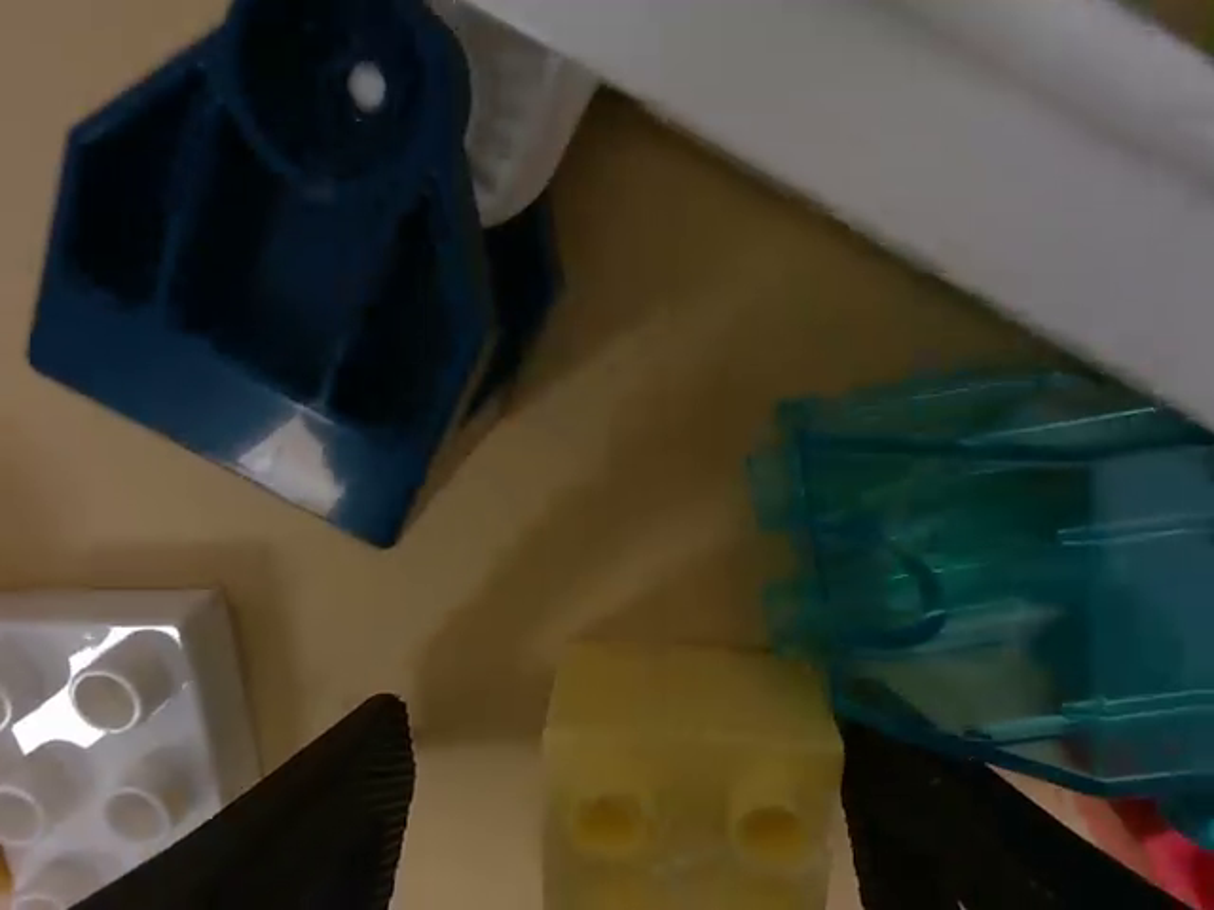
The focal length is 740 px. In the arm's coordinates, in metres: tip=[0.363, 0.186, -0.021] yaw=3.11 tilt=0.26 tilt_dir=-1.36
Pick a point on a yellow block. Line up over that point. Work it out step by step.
Yellow block: at (693, 759)
Where the gripper would land: (626, 730)
Gap right in the image ~ 0.008 m
Gap up in the image ~ 0.007 m, ignoring height (the point only appears below the landing spot because of the viewpoint)
Image right, in the arm's axes = (cos(yaw), sin(yaw)) = (cos(3.11), sin(3.11)) = (-1.000, 0.032)
Image up, in the arm's axes = (-sin(yaw), cos(yaw)) = (-0.032, -1.000)
Move = gap right * image right + gap up * image up = 0.008 * (-1.000, 0.032) + 0.007 * (-0.032, -1.000) = (-0.008, -0.007) m
Target = tip + move = (0.363, 0.186) + (-0.008, -0.007) = (0.355, 0.179) m
Length of the move = sqrt((-0.008)**2 + (-0.007)**2) = 0.011 m
Lined up before moving (within 0.02 m)? 0.011 < 0.02, so yes
